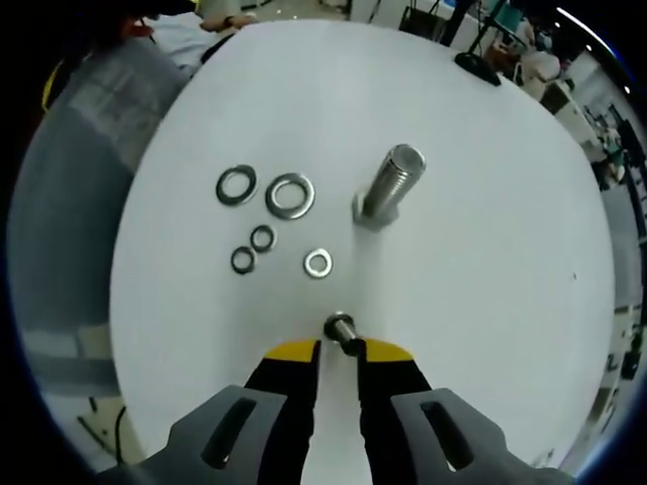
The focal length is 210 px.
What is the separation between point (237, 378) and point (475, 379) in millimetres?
185

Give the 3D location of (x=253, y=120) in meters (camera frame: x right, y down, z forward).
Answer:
(-0.069, -0.113, 0.159)

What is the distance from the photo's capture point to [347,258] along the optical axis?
0.450 feet

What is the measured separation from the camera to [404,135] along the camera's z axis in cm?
16.3

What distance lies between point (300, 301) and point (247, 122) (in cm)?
15.8

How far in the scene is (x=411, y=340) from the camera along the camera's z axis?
0.419ft

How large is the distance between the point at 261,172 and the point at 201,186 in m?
0.05

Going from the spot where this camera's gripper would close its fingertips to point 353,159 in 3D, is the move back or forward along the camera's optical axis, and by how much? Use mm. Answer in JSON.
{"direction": "forward", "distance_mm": 28}

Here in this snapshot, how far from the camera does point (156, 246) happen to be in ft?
0.43

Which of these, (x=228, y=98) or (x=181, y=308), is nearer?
(x=181, y=308)

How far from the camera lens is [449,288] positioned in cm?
13.7

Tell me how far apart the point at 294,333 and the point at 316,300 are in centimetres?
2.6

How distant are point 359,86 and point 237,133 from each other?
0.13 meters

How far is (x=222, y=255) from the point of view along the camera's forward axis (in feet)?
0.44

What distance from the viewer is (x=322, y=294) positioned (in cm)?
13.1

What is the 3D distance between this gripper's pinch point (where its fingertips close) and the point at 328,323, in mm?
15

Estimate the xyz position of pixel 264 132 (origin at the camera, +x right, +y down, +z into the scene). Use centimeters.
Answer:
(-5.5, -9.6, 15.6)

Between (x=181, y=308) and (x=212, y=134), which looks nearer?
(x=181, y=308)

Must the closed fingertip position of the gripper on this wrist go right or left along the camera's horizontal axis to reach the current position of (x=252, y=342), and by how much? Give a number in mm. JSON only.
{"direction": "left", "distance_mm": 54}

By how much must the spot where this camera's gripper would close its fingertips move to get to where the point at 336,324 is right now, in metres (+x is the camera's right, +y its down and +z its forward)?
(0.000, -0.015, -0.003)

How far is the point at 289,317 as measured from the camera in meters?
0.13

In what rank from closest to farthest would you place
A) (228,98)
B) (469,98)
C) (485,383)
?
(485,383) < (228,98) < (469,98)

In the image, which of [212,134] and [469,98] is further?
[469,98]

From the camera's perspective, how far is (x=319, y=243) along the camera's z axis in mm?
138

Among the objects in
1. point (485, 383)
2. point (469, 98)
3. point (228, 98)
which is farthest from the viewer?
point (469, 98)

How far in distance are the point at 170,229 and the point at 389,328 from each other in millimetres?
178

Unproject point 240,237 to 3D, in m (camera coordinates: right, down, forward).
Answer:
(-0.061, -0.006, 0.136)
